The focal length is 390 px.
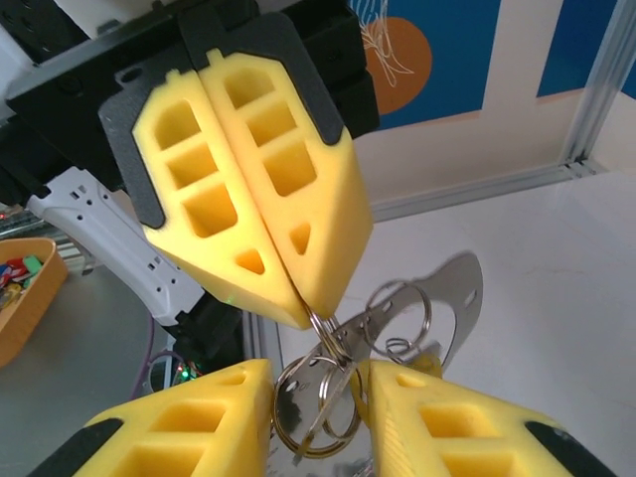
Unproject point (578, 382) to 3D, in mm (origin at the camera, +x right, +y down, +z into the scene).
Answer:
(332, 181, 488)

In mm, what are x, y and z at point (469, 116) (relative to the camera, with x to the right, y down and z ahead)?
(291, -230, 736)

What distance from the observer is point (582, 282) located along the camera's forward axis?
0.589 m

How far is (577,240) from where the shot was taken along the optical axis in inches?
25.40

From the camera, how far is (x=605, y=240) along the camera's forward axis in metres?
0.638

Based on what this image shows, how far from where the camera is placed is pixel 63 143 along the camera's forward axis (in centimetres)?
11.5

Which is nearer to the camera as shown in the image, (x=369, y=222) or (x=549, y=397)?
(x=369, y=222)

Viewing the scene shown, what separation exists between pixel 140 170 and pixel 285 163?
33 mm

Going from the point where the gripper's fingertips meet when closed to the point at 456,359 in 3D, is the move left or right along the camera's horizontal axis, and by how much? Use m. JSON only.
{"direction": "right", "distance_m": 0.190}

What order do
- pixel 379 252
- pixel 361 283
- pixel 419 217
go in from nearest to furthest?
pixel 361 283 → pixel 379 252 → pixel 419 217

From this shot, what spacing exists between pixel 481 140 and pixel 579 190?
20.3 cm

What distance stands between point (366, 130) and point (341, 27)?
0.039 m

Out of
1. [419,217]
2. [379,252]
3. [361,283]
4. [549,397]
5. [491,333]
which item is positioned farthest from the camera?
[419,217]

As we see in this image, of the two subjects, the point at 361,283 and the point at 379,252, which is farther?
the point at 379,252

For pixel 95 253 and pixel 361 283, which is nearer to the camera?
pixel 95 253

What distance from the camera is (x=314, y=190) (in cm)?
8.2

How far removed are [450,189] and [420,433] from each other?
0.803 m

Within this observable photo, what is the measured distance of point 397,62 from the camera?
0.635m

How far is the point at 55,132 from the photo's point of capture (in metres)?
0.112

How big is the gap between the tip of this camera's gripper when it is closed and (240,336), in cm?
50.5

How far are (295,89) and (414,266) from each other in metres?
0.592

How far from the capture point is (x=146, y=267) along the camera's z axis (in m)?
0.424

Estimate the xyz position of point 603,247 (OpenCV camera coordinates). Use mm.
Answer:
(467, 15, 628)

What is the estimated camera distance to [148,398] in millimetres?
71

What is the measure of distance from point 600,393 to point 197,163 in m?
0.578

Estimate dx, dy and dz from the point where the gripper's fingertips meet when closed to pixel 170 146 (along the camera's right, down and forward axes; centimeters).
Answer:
(-3.7, -5.6, 0.1)

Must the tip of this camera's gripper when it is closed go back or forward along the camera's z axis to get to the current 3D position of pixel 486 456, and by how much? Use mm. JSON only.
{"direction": "back", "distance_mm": 36}
